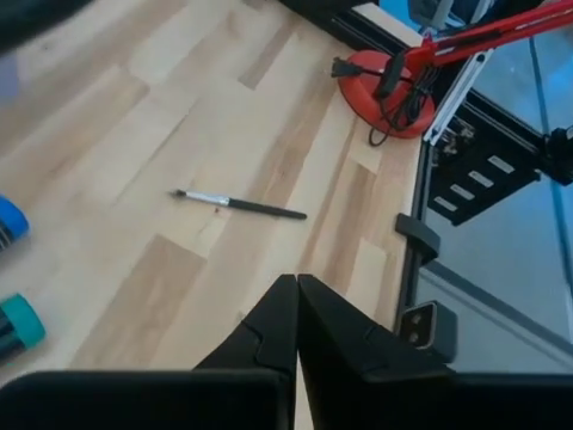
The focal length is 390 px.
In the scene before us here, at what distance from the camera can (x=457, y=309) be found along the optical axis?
5.335 ft

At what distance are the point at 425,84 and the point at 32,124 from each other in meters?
0.446

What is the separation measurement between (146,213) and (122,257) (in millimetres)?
45

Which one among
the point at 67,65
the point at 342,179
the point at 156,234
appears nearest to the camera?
the point at 156,234

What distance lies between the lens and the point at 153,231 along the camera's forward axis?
0.314 m

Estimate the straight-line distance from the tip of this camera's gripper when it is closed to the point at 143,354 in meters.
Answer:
0.202

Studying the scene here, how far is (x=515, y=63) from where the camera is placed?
331.1 centimetres

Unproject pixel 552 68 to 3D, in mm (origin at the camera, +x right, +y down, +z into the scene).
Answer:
(2422, -1336, 3638)

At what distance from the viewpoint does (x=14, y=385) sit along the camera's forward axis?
0.033 m

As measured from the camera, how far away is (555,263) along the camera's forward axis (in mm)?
2114

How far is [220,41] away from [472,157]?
460mm

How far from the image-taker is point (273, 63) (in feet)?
1.645

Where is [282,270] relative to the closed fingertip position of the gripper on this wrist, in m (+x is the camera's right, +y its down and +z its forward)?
(-0.009, 0.030, 0.238)

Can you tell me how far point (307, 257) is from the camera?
0.367 meters

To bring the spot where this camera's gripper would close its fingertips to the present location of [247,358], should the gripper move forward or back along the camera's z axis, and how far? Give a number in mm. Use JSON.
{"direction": "back", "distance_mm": 49}

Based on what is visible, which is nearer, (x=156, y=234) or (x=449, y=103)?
(x=156, y=234)

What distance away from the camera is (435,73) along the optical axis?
51.1 cm

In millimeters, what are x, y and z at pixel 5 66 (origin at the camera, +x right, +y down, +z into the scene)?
(-231, -122, 304)

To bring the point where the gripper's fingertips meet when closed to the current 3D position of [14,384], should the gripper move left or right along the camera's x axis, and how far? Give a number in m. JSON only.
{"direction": "left", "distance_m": 0.029}

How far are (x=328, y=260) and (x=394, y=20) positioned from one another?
51.6cm

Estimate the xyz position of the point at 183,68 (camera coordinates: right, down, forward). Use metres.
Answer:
(-0.116, -0.163, 0.427)

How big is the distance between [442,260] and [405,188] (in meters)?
1.387

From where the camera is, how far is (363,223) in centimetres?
42.2

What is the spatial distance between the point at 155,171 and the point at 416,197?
1.022ft

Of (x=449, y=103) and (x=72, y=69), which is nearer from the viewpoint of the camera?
(x=72, y=69)

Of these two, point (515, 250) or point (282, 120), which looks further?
point (515, 250)

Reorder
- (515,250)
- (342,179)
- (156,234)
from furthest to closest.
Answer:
(515,250)
(342,179)
(156,234)
